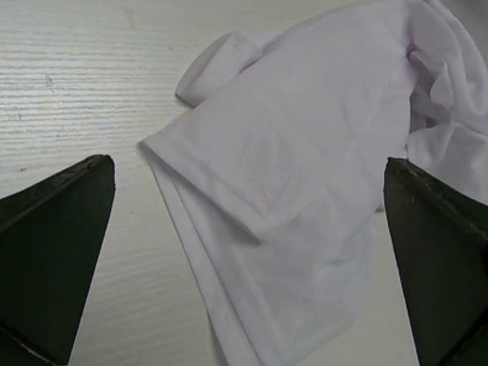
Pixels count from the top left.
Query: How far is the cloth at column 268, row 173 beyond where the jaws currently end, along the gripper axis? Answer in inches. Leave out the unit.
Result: 3.3
